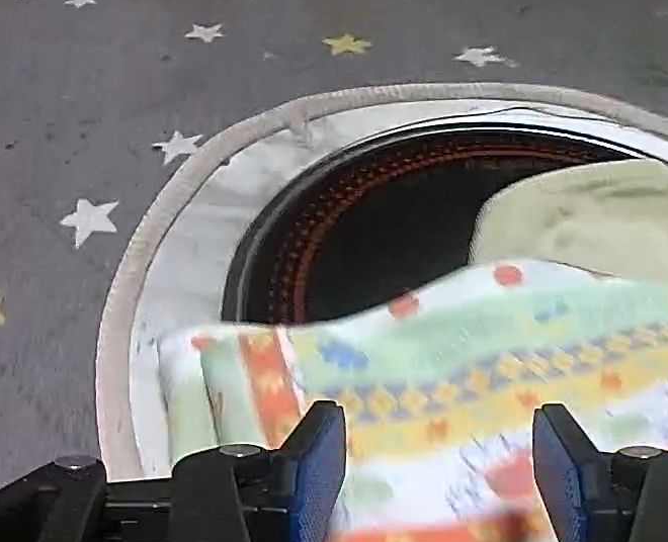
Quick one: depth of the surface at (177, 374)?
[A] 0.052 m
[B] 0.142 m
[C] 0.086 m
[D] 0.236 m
D
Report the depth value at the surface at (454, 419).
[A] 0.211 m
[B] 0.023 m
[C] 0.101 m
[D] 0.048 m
A
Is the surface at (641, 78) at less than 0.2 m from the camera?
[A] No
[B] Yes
A
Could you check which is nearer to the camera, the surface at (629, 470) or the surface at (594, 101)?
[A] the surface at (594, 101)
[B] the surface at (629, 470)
B
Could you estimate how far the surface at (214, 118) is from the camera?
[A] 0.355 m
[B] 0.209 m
A
